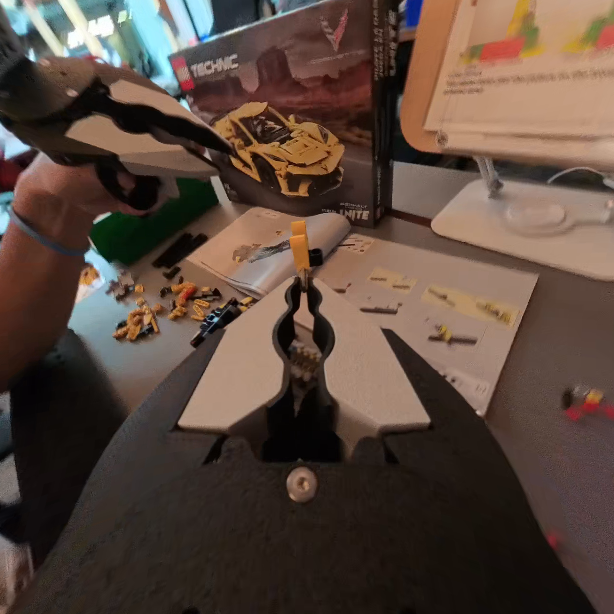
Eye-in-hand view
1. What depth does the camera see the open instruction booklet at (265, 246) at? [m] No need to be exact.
around 0.47 m
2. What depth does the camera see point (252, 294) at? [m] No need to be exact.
around 0.39 m
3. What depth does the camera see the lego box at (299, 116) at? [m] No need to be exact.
around 0.37 m
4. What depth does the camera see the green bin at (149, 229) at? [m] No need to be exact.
around 0.55 m
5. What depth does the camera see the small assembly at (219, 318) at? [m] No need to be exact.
around 0.34 m
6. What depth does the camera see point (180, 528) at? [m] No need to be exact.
around 0.04 m
